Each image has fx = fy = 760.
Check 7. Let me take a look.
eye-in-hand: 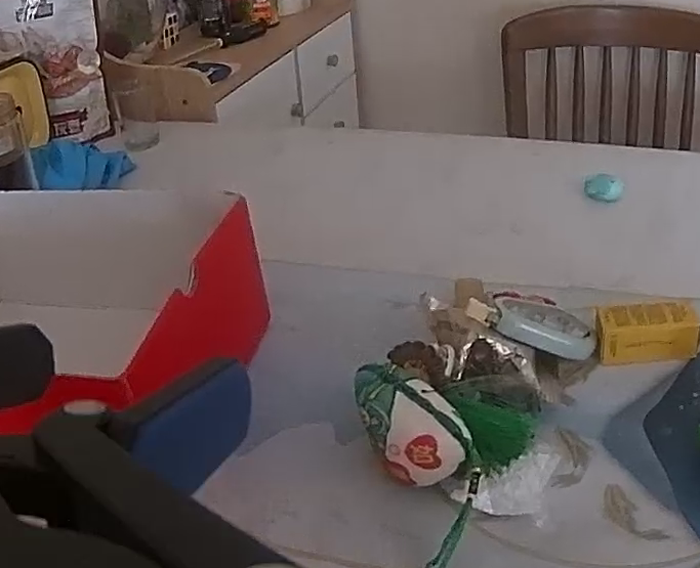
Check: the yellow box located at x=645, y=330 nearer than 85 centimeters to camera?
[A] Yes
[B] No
A

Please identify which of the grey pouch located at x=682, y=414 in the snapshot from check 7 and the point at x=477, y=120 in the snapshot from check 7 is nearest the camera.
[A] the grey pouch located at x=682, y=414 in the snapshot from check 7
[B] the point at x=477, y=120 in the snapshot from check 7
A

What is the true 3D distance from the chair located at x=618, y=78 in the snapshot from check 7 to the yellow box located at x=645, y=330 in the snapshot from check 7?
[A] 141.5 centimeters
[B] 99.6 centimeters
B

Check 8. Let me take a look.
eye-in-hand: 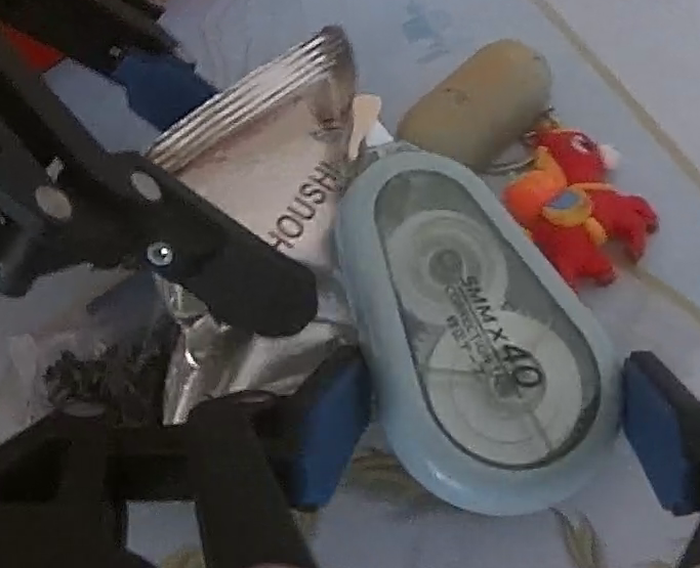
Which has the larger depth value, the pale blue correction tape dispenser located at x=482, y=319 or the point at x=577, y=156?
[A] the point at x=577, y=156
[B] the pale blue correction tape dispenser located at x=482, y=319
A

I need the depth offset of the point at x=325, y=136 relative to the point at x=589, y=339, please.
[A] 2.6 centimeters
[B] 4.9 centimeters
B

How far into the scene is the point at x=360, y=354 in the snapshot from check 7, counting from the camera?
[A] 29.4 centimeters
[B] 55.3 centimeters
B

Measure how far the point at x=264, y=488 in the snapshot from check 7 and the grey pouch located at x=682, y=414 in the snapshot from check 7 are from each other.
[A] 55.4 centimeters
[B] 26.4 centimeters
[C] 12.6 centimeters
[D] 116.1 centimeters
B

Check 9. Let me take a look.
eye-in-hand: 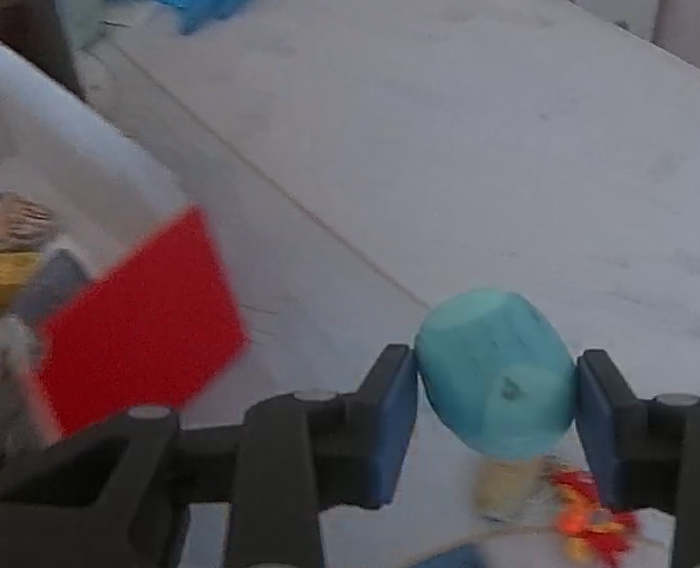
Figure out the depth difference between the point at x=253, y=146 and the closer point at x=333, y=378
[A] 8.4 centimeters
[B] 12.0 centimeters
B

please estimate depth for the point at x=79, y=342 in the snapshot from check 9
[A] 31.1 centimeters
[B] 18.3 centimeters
A

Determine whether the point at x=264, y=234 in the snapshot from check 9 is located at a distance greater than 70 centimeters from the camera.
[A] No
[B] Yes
A

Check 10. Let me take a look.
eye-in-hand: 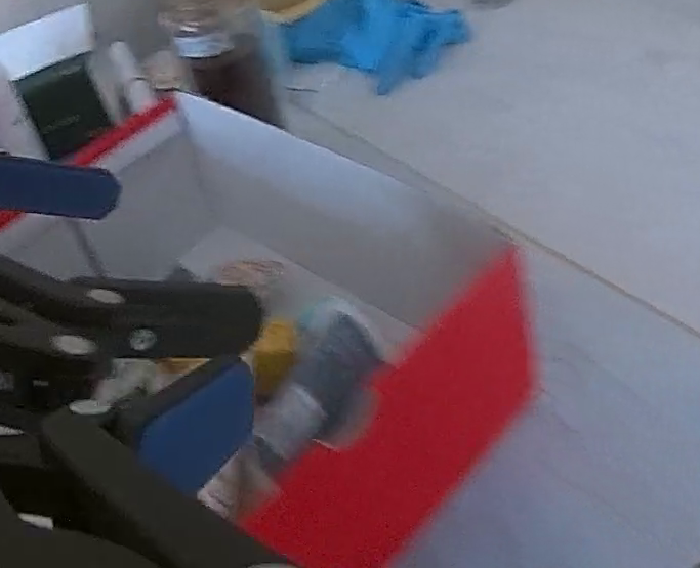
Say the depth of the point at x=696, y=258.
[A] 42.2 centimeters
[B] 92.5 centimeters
A

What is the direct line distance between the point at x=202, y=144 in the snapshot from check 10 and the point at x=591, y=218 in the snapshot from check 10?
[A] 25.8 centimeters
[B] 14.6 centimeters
A

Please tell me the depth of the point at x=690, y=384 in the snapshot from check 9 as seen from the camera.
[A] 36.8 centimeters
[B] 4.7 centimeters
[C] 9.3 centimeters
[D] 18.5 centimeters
A

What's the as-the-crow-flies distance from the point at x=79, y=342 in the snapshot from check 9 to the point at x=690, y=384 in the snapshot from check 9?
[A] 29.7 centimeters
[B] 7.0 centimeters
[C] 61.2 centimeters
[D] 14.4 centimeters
A

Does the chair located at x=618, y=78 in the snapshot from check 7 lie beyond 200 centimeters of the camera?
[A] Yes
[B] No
B

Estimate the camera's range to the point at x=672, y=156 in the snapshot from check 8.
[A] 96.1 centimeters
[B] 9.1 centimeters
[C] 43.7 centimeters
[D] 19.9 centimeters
D

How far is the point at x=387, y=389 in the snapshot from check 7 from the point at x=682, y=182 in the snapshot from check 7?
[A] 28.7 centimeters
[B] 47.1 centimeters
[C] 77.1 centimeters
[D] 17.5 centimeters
B

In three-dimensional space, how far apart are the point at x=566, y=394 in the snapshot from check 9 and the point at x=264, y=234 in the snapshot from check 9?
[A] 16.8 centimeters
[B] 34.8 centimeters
B

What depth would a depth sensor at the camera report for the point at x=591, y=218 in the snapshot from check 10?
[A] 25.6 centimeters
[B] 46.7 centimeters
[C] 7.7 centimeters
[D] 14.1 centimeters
B

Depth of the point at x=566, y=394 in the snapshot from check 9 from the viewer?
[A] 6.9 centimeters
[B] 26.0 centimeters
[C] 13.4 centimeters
C

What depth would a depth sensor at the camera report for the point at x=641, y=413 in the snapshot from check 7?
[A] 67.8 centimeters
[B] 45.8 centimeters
B

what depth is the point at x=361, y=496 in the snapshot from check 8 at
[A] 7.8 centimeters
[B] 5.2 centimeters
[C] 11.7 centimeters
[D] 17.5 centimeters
D

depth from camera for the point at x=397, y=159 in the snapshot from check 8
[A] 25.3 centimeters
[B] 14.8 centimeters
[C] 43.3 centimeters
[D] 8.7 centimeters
B

